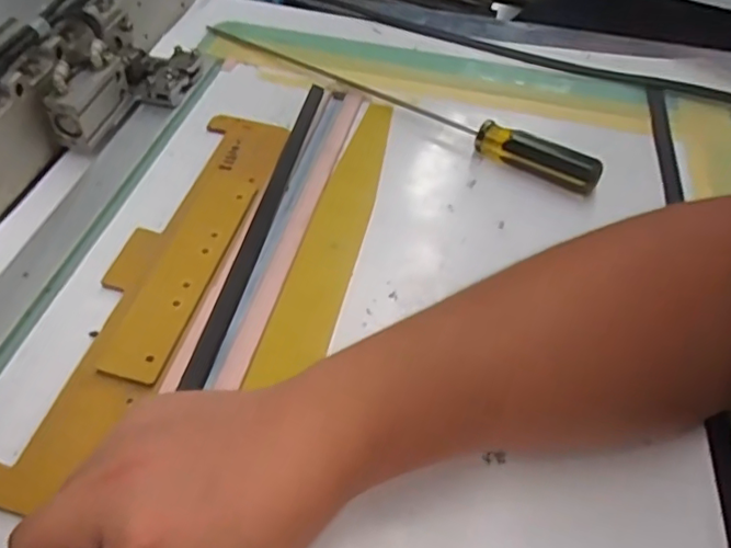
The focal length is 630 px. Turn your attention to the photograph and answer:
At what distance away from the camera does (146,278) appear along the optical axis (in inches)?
15.18

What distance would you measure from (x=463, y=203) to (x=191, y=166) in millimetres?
206

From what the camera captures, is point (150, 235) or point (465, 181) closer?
point (150, 235)

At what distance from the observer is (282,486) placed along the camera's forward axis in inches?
9.49

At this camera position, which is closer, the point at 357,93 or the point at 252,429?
the point at 252,429

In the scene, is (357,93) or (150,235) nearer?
(150,235)

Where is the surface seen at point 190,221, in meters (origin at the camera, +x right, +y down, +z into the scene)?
(-0.120, -0.036, 0.424)

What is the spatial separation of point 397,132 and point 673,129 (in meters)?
0.229

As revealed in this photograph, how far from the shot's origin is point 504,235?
450 millimetres

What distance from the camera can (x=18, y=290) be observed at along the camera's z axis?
1.207 feet

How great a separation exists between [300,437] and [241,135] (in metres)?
0.304

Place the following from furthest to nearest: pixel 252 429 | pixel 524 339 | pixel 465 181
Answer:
pixel 465 181
pixel 524 339
pixel 252 429

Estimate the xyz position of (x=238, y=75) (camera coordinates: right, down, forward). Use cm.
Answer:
(-11.4, -17.9, 55.6)

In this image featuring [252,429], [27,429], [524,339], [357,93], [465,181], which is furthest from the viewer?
[357,93]

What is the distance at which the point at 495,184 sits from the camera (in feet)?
1.570

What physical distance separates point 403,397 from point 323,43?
16.43 inches

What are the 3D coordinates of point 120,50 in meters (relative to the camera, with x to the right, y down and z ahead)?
(-0.203, -0.185, 0.504)

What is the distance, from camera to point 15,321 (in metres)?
0.357

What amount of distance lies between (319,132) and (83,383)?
0.897ft

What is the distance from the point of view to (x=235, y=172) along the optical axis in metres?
0.464

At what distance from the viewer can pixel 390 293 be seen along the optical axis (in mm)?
404

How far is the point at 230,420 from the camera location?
0.867ft

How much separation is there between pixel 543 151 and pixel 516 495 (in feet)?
0.851
